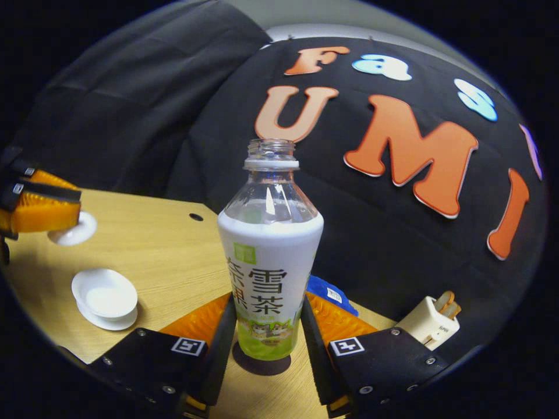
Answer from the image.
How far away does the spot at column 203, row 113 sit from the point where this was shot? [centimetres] That's 61.6 cm.
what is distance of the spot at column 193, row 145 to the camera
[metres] It's about 0.655 m away.
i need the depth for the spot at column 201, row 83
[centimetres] Around 58.2 cm.
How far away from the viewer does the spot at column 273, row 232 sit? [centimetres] Estimated at 7.2 cm.
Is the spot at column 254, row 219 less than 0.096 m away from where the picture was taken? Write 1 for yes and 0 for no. 1
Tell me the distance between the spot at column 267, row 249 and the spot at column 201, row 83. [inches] They're about 34.8 in apart.
